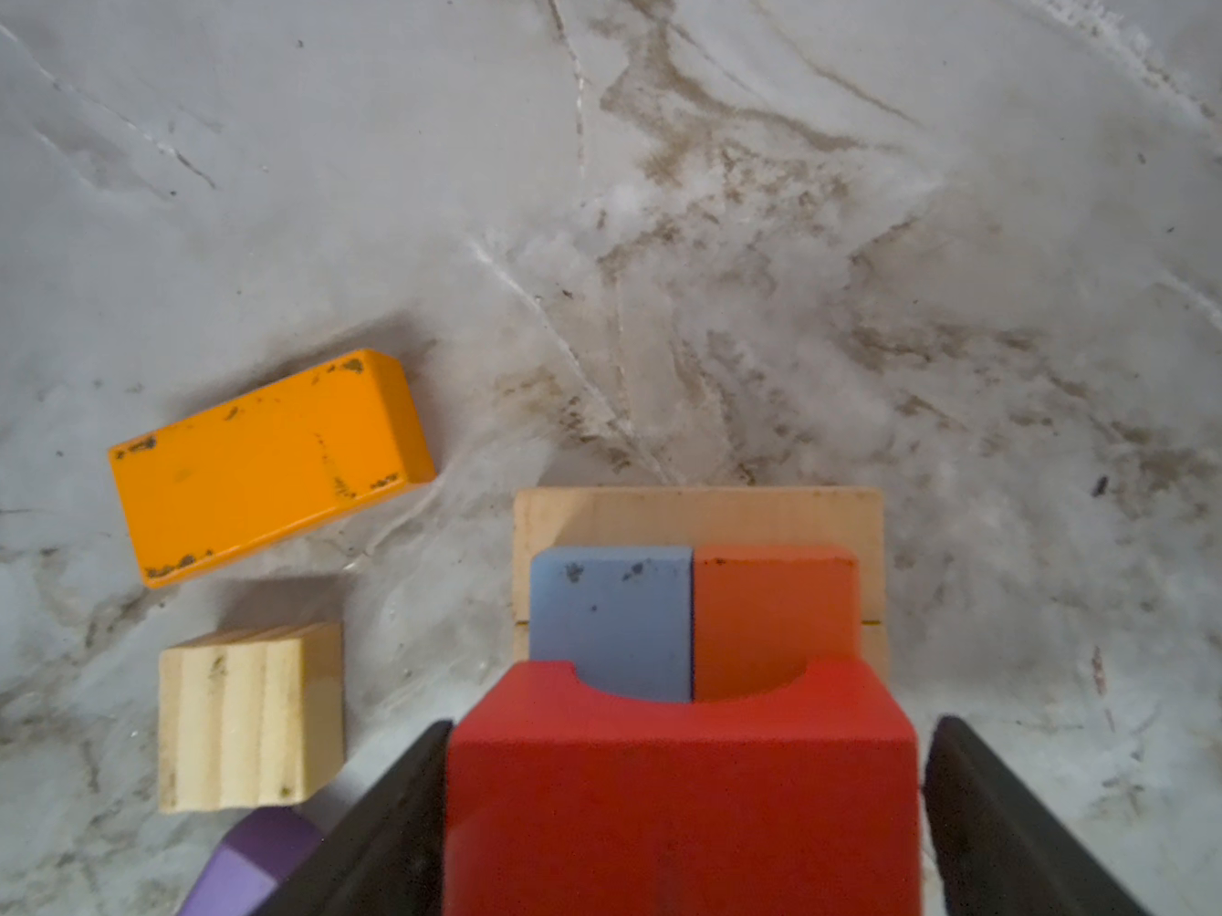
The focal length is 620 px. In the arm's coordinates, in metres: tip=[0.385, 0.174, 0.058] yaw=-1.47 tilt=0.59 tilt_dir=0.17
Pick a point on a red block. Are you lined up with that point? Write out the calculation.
Red block: at (647, 827)
Where the gripper would land: (690, 754)
Offset right in the image ~ -0.004 m
Offset up in the image ~ -0.001 m
Image right, in the arm's axes = (cos(yaw), sin(yaw)) = (cos(-1.47), sin(-1.47)) = (0.101, -0.995)
Image up, in the arm's axes = (-sin(yaw), cos(yaw)) = (0.995, 0.101)
Move = offset right * image right + offset up * image up = -0.004 * (0.101, -0.995) + (-0.001) * (0.995, 0.101) = (-0.001, 0.004) m
New position = tip + move = (0.385, 0.174) + (-0.001, 0.004) = (0.384, 0.178) m
Length of the move = sqrt((-0.001)**2 + 0.004**2) = 0.004 m
Lined up (within 0.02 m)? 0.004 < 0.02, so yes
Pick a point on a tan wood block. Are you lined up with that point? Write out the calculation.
Tan wood block: at (251, 690)
Where the gripper would land: (690, 754)
Offset right in the image ~ -0.089 m
Offset up in the image ~ 0.001 m
Image right, in the arm's axes = (cos(yaw), sin(yaw)) = (cos(-1.47), sin(-1.47)) = (0.101, -0.995)
Image up, in the arm's axes = (-sin(yaw), cos(yaw)) = (0.995, 0.101)
Move = offset right * image right + offset up * image up = -0.089 * (0.101, -0.995) + 0.001 * (0.995, 0.101) = (-0.008, 0.089) m
New position = tip + move = (0.385, 0.174) + (-0.008, 0.089) = (0.377, 0.263) m
Length of the move = sqrt((-0.008)**2 + 0.089**2) = 0.089 m
Lined up (within 0.02 m)? 0.089 >= 0.02, so no
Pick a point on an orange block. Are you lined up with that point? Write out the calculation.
Orange block: at (312, 446)
Where the gripper would land: (690, 754)
Offset right in the image ~ -0.080 m
Offset up in the image ~ 0.046 m
Image right, in the arm's axes = (cos(yaw), sin(yaw)) = (cos(-1.47), sin(-1.47)) = (0.101, -0.995)
Image up, in the arm's axes = (-sin(yaw), cos(yaw)) = (0.995, 0.101)
Move = offset right * image right + offset up * image up = -0.080 * (0.101, -0.995) + 0.046 * (0.995, 0.101) = (0.038, 0.084) m
New position = tip + move = (0.385, 0.174) + (0.038, 0.084) = (0.423, 0.258) m
Length of the move = sqrt(0.038**2 + 0.084**2) = 0.092 m
Lined up (within 0.02 m)? 0.092 >= 0.02, so no
